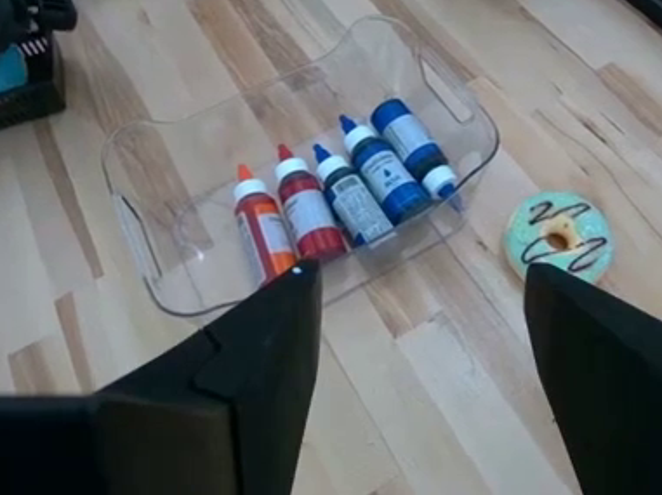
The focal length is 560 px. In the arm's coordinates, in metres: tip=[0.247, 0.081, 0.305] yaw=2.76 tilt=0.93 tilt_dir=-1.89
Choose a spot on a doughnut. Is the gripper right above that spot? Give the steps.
Doughnut: at (558, 235)
Where the gripper would land: (429, 472)
Gap right in the picture ≈ 0.109 m
Gap up in the picture ≈ 0.162 m
Picture right, in the arm's axes = (cos(yaw), sin(yaw)) = (cos(2.76), sin(2.76)) = (-0.928, 0.372)
Picture up, in the arm's axes = (-sin(yaw), cos(yaw)) = (-0.372, -0.928)
Move = gap right × picture right + gap up × picture up = 0.109 × (-0.928, 0.372) + 0.162 × (-0.372, -0.928) = (-0.161, -0.110) m
Target = tip + move = (0.247, 0.081) + (-0.161, -0.110) = (0.086, -0.029) m
Length of the move = √((-0.161)² + (-0.110)²) = 0.195 m
Lined up (within 0.02 m)? 0.195 ≥ 0.02, so no
